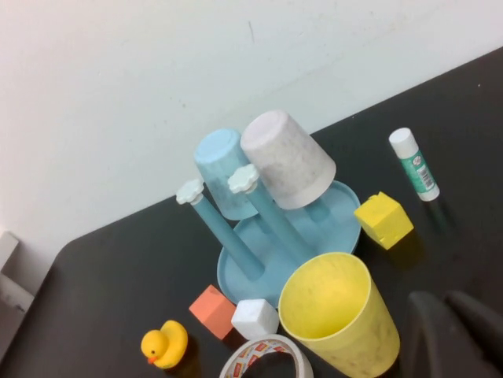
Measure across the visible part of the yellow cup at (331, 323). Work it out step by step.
Actual span: about 6.4 cm
Opposite edges: (299, 340), (382, 299)
Apparent span = sqrt((382 - 299)^2 + (340 - 299)^2) = 93 px
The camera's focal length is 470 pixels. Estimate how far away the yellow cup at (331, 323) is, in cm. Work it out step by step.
Depth = focal length * actual span / apparent span = 470 * 6.4 / 93 = 32.3 cm
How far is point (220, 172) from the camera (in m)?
0.436
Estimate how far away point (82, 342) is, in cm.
58.7
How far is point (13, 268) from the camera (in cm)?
93.2
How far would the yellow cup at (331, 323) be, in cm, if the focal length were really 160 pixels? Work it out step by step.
Depth = focal length * actual span / apparent span = 160 * 6.4 / 93 = 11.0 cm
